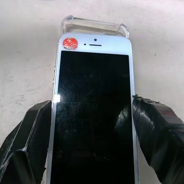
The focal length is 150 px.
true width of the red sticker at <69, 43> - 11 mm
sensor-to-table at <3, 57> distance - 114 mm
